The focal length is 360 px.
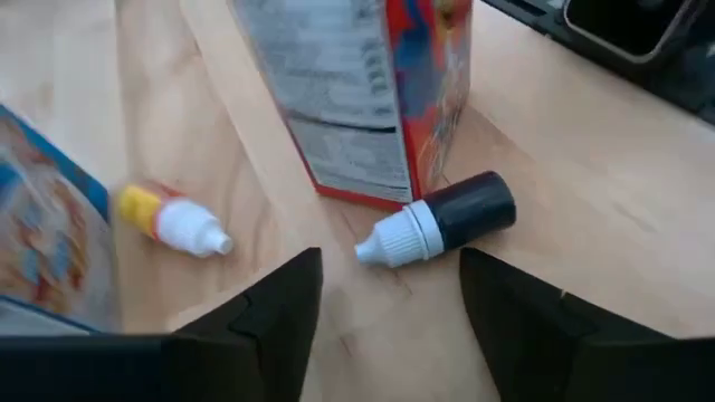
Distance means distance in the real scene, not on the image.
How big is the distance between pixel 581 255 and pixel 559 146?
4.0 centimetres

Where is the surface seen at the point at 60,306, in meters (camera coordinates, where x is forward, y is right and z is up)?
(0.092, -0.077, -0.026)

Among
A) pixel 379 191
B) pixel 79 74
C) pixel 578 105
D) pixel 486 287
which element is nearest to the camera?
pixel 486 287

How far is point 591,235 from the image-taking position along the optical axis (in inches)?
4.10

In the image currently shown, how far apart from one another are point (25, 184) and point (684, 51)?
219mm

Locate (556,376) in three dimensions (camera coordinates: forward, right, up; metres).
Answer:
(0.063, 0.035, -0.031)

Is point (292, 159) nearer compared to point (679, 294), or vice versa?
point (679, 294)

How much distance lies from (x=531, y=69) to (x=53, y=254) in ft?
0.570

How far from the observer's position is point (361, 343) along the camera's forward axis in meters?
0.098

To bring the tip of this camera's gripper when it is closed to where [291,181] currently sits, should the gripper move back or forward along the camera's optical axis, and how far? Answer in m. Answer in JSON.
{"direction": "forward", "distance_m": 0.020}

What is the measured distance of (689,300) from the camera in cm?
9.1

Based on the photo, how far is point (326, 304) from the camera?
106 millimetres

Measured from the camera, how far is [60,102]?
0.186m

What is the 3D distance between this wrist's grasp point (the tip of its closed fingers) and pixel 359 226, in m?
0.018

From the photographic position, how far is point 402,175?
0.098 meters

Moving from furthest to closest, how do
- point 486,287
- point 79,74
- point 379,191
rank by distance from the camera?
point 79,74
point 379,191
point 486,287

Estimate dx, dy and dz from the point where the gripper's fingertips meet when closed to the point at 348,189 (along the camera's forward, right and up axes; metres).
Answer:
(0.003, -0.014, 0.024)

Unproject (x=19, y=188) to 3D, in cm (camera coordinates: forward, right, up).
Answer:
(9.5, -9.0, 0.4)

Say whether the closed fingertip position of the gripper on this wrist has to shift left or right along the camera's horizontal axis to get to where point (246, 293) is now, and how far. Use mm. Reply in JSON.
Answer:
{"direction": "left", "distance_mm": 34}

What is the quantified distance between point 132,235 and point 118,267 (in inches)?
0.48

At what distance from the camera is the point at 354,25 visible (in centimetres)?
6.8

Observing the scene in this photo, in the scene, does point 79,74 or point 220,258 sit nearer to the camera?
point 220,258

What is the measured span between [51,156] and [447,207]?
124 mm

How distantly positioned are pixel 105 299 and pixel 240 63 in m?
0.121

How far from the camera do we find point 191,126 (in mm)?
156

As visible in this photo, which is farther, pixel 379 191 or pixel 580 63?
pixel 580 63

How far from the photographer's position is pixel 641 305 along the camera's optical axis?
0.301 ft
